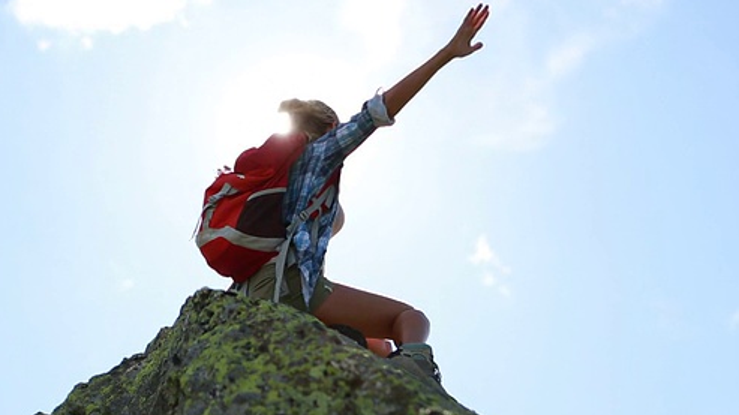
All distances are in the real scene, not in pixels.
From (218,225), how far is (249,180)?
20.5 inches

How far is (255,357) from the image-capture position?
615 cm

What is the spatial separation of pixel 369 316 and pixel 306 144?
176 centimetres

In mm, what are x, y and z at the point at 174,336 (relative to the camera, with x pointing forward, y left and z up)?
(7491, 1584, -1048)

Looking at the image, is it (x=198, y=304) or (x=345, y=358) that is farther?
(x=198, y=304)

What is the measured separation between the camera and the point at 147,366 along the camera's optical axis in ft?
26.9

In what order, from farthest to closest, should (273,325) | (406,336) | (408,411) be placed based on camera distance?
(406,336) → (273,325) → (408,411)

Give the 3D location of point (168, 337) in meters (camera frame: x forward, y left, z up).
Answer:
(7.94, 1.73, -1.13)

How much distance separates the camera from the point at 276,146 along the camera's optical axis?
8857 mm

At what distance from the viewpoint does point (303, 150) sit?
883 cm

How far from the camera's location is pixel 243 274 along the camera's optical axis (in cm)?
868

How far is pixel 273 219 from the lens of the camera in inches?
337

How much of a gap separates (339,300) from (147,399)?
2069 mm

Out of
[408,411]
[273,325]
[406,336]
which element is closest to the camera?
[408,411]

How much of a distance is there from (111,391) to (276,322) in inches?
113

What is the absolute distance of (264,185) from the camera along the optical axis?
8.66 metres

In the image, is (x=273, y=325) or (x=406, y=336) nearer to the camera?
(x=273, y=325)

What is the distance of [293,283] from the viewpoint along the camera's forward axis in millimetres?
8586

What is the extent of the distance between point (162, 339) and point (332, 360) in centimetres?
309

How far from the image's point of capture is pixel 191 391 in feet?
20.5

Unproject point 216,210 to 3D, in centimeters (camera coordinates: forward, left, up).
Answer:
(869, 144, -3)

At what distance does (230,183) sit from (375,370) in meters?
3.63

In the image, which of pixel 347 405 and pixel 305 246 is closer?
pixel 347 405
